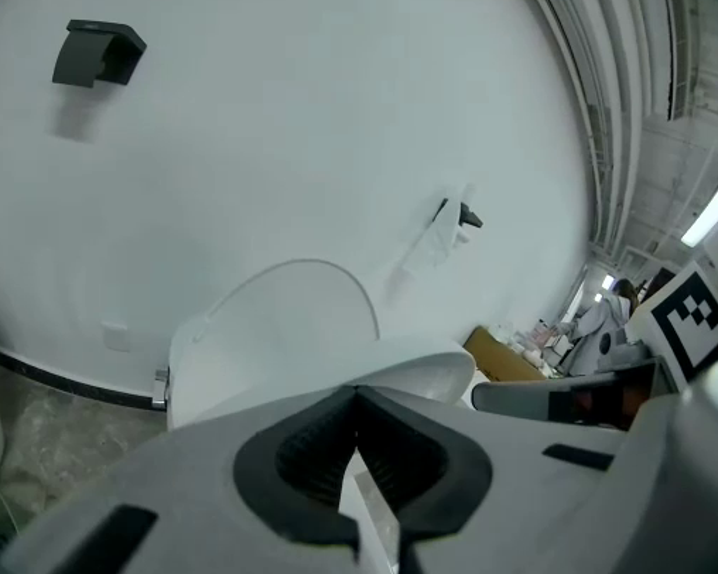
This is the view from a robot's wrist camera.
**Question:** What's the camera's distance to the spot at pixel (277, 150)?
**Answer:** 0.438 meters

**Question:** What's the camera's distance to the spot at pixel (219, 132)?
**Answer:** 0.360 meters

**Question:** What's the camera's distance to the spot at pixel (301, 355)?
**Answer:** 0.317 meters

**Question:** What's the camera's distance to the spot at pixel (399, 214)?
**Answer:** 0.677 meters

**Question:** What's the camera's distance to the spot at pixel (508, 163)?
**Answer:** 0.802 meters

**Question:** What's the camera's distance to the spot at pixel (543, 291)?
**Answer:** 1.908 meters

